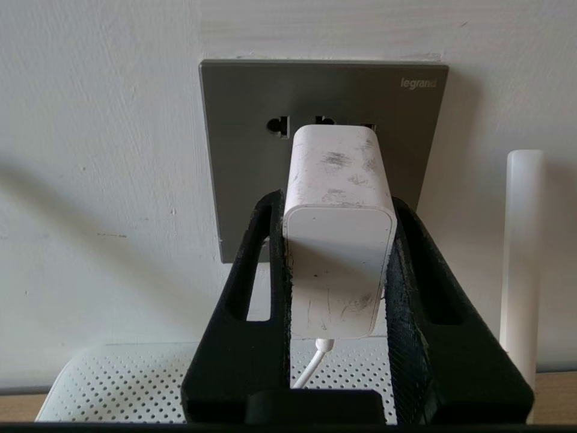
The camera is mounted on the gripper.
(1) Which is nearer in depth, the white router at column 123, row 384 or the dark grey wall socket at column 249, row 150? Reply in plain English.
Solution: Of the white router at column 123, row 384 and the dark grey wall socket at column 249, row 150, the shallower in depth is the dark grey wall socket.
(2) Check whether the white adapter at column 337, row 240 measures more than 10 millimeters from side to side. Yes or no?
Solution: Yes.
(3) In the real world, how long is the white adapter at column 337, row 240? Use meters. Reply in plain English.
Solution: The span of the white adapter at column 337, row 240 along its longest direction is 0.071 meters.
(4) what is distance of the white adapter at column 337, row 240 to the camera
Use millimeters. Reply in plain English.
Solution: The camera sees the white adapter at column 337, row 240 at a depth of 104 millimeters.
